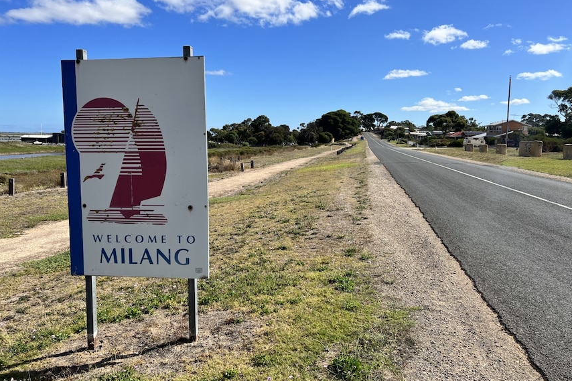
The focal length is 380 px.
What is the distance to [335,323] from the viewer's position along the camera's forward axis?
10.9 feet

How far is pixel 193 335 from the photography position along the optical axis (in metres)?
3.27

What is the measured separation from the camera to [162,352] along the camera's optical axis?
3123 mm

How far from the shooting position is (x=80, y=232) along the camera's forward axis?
3183 millimetres

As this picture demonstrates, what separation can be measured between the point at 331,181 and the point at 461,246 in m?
10.0

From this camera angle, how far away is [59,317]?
418 cm

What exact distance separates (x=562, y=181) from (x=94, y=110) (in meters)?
16.7

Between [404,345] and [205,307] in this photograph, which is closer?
[404,345]

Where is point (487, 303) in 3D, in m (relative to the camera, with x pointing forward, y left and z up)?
(3.74, -2.00, -1.13)

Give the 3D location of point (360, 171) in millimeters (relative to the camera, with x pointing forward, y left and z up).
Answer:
(18773, -3695, 934)

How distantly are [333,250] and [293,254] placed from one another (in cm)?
60

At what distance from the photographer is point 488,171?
18.9m

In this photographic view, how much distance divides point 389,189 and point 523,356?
9.23 meters

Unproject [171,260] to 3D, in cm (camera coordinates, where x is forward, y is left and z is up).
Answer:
(316, 96, -59)

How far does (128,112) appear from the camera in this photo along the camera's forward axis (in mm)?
3060

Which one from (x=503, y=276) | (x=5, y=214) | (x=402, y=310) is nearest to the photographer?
(x=402, y=310)

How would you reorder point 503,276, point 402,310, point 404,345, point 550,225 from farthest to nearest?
point 550,225 > point 503,276 > point 402,310 > point 404,345

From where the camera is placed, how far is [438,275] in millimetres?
4506

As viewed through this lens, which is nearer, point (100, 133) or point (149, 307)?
point (100, 133)

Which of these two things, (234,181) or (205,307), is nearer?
(205,307)

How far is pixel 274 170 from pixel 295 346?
30.4 m

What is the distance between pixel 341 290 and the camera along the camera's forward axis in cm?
409

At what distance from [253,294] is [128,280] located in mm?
2139
